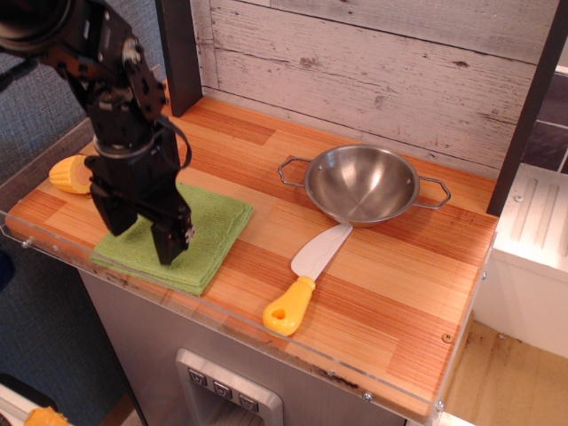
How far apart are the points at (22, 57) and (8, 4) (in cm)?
7.0
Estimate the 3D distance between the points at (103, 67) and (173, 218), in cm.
13.3
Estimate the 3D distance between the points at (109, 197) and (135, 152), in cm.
8.1
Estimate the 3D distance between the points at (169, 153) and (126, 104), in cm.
6.8
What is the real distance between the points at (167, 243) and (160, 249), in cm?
1.6
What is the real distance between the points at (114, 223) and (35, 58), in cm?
18.3
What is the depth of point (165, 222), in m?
0.40
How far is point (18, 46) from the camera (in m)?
0.24
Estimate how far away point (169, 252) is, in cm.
41.2
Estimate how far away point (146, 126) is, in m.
0.37
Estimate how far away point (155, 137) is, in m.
0.38
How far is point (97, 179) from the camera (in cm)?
42.3
